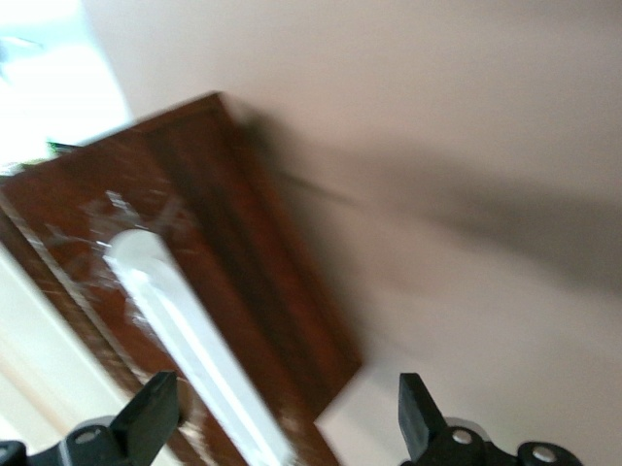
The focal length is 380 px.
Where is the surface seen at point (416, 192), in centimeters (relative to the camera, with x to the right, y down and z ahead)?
(7.1, -3.1, 25.9)

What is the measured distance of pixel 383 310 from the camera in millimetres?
376

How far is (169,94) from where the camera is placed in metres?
0.441

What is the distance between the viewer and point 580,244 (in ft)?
0.651

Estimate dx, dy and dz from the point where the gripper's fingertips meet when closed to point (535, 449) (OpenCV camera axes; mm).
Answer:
(70, 3, -66)

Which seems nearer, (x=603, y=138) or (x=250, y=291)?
(x=603, y=138)

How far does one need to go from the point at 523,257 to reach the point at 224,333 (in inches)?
9.72

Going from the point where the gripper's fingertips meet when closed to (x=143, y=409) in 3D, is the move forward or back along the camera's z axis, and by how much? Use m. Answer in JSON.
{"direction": "back", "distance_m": 0.047}

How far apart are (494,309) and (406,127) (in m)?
0.144

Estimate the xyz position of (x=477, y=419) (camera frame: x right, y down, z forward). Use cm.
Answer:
(16.0, 17.7, 36.5)

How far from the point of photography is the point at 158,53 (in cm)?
40.5

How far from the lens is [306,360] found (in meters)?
0.407

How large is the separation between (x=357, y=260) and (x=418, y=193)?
0.384 feet

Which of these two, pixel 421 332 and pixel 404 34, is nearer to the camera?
pixel 404 34

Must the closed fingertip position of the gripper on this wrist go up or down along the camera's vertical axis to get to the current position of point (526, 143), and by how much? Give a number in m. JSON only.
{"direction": "up", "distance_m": 0.100}

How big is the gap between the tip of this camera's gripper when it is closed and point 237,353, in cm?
20.0

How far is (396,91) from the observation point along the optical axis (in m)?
0.226

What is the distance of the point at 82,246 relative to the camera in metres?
0.270

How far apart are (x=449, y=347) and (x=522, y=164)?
19.1 cm

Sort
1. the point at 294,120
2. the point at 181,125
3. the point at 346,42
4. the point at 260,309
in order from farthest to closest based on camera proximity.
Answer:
the point at 260,309, the point at 181,125, the point at 294,120, the point at 346,42

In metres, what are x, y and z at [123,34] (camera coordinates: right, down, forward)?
(-0.221, -0.238, 0.436)

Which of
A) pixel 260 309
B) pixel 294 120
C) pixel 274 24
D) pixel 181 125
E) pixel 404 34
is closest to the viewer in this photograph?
pixel 404 34

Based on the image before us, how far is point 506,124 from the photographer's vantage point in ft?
0.627

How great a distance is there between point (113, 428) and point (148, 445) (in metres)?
0.016

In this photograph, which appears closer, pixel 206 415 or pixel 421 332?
pixel 206 415

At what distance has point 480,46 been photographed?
0.587ft
